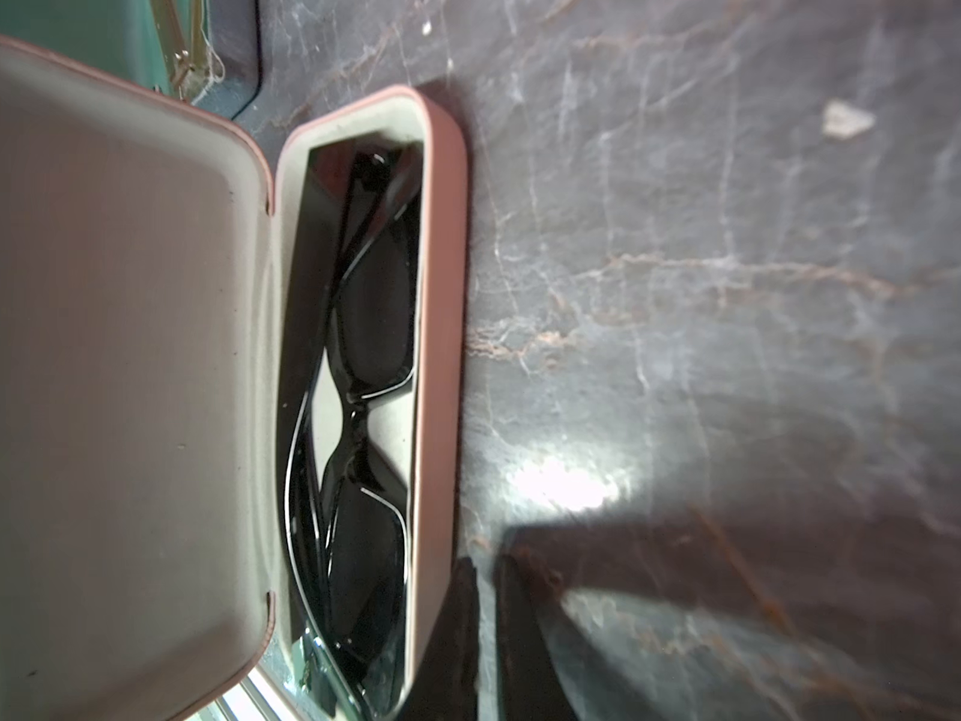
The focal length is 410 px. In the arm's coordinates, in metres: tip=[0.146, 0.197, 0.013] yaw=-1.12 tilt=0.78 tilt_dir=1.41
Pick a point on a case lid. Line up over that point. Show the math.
Case lid: at (97, 266)
Spot straight below the gripper: (500, 574)
Error right in the image: about -0.078 m
Error up in the image: about 0.070 m
Image right, in the arm's axes = (cos(yaw), sin(yaw)) = (cos(-1.12), sin(-1.12)) = (0.436, -0.900)
Image up, in the arm's axes = (-sin(yaw), cos(yaw)) = (0.900, 0.436)
Move = error right * image right + error up * image up = -0.078 * (0.436, -0.900) + 0.070 * (0.900, 0.436) = (0.029, 0.101) m
Target = tip + move = (0.146, 0.197) + (0.029, 0.101) = (0.175, 0.298) m
Distance to move = sqrt(0.029^2 + 0.101^2) = 0.105 m
Already lined up (within 0.02 m)? 0.105 >= 0.02, so no
